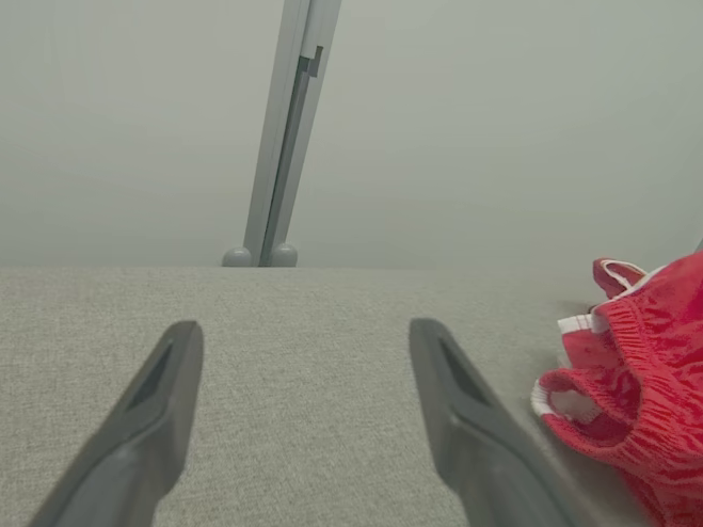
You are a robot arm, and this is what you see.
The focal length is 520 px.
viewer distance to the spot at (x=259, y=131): 63.5 cm
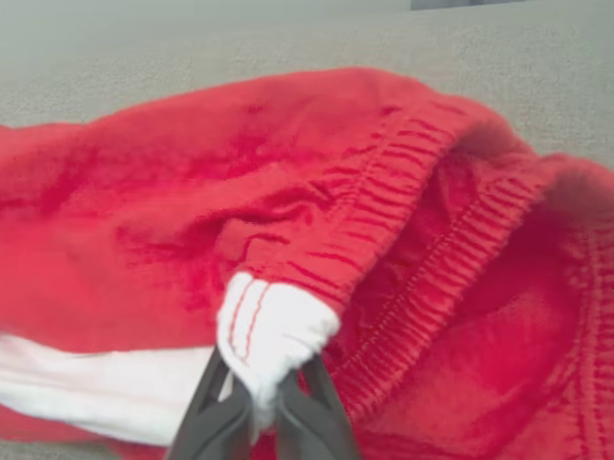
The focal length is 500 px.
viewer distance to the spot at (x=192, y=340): 12.4 cm
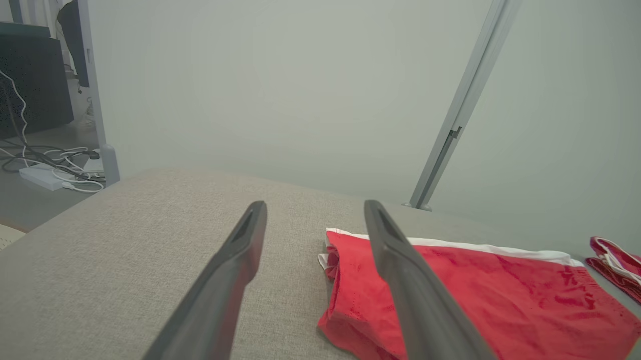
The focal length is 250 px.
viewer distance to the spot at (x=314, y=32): 59.2 cm
